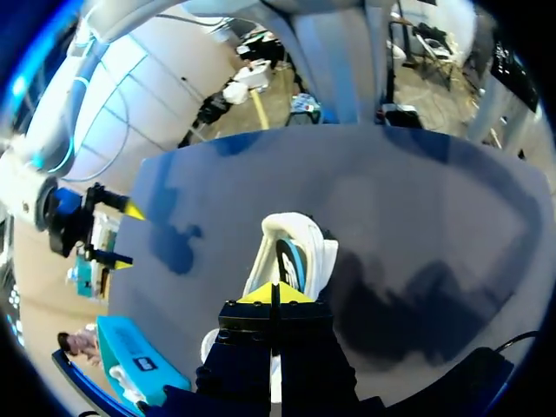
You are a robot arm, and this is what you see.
Report the depth value at the shoe at [294, 248]. (Unit: centimetres)
Answer:
17.7 cm
depth from camera for pixel [254, 88]
(Unit: centimetres)
Answer:
190.0 cm
How far off is pixel [354, 294] from whoever took this picture? (Unit: centimetres)
Answer:
22.9 cm
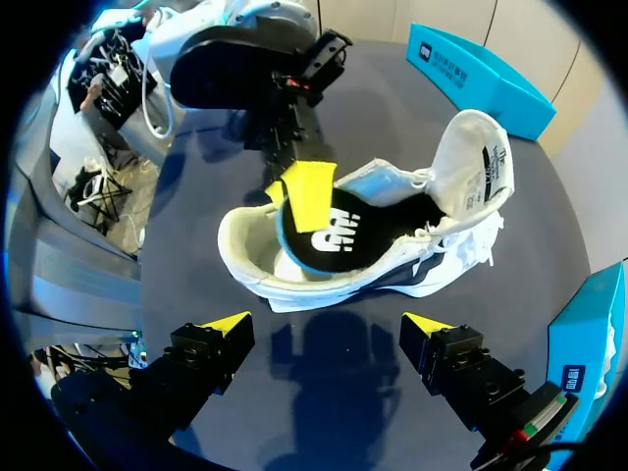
Report the depth value at the light sneaker at [363, 280]. (Unit: centimetres)
Answer:
12.9 cm
depth from camera for pixel [356, 237]
(Unit: centimetres)
Answer:
13.8 cm
How far off is pixel [356, 214] from whoever took this picture? (Unit: centimetres)
Answer:
14.2 cm
